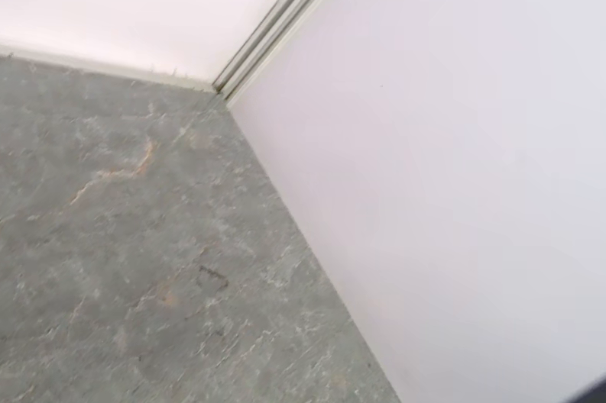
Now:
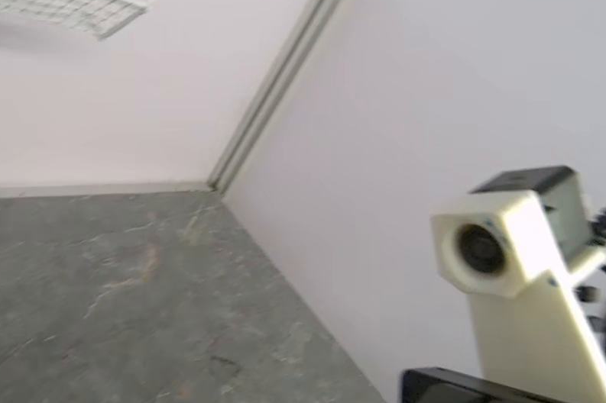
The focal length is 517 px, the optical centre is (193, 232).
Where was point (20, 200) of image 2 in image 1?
[9, 60]
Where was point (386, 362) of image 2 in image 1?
[377, 299]
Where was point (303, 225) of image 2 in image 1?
[310, 146]
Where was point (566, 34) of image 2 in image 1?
out of view
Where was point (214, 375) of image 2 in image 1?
[200, 286]
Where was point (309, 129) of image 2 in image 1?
[334, 42]
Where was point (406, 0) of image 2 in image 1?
out of view
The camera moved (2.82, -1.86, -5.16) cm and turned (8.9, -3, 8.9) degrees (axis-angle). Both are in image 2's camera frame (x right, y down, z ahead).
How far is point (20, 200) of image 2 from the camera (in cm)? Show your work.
In image 1: (9, 60)
Lens distortion: small, but non-square pixels can throw off triangulation
Depth by eye: about 64.9 cm
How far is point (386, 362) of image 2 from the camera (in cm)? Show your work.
In image 1: (377, 299)
Lens distortion: small, but non-square pixels can throw off triangulation
Depth by eye: about 74.8 cm
